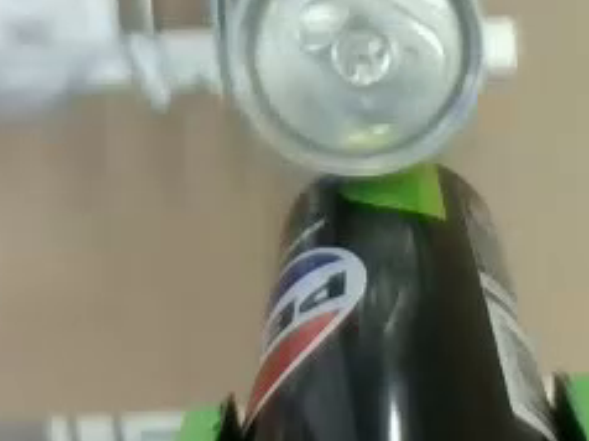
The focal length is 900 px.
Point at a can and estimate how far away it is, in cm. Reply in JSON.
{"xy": [355, 45], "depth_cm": 19.0}
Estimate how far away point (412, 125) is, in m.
0.195
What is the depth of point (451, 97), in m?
0.194
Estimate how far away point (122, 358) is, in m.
0.376
